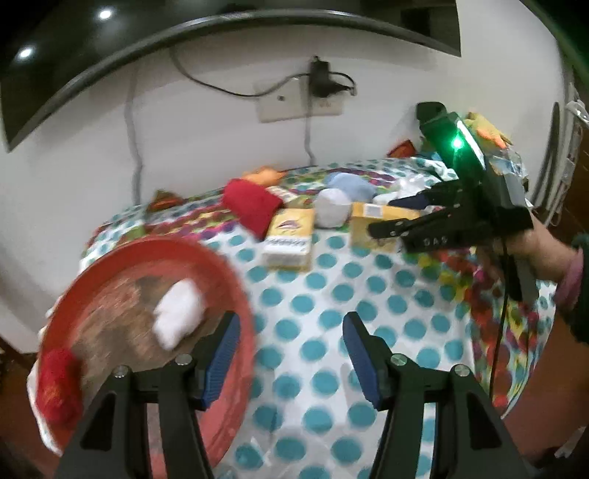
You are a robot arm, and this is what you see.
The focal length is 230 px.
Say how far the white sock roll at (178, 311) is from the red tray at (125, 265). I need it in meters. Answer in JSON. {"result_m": 0.170}
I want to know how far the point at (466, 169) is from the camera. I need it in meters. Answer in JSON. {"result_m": 0.122}
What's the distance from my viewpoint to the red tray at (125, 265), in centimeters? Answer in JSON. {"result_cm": 28.0}
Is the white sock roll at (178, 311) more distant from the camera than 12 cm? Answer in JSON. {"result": true}
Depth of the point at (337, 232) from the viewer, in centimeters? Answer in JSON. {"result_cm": 30.6}
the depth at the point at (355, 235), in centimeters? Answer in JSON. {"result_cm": 26.8}
